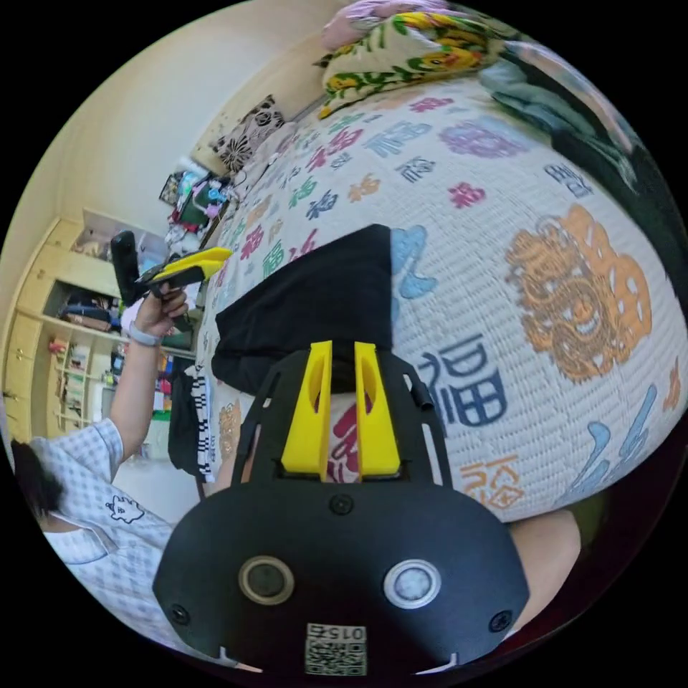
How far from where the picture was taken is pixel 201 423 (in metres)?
0.522

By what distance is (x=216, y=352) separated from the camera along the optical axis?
420 millimetres

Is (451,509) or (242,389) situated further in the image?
(242,389)

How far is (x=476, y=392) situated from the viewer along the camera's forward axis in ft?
0.501

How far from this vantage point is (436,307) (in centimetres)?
18.8

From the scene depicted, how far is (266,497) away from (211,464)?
0.655 m

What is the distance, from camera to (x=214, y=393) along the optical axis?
0.530 metres

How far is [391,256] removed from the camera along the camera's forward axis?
22.9 centimetres

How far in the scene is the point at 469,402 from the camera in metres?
0.154

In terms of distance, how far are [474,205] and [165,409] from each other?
108.70 inches

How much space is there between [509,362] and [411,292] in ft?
0.397

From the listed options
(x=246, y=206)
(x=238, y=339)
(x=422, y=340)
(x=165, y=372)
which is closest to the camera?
(x=422, y=340)

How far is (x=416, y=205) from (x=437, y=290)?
0.134m

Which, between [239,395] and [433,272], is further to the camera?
[239,395]

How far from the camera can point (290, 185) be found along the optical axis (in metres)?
0.495

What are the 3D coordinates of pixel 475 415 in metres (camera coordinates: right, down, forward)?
(0.117, 0.060, 0.149)

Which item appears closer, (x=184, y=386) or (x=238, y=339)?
(x=238, y=339)

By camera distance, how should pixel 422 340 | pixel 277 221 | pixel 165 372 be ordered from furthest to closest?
pixel 165 372, pixel 277 221, pixel 422 340

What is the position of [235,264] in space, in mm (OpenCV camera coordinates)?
(-380, -295, 623)

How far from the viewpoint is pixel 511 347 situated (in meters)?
0.138

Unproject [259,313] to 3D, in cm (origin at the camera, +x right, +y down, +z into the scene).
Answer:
(-14.0, -5.7, 32.2)

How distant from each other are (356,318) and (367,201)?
0.213 metres

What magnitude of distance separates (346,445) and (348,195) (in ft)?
1.316
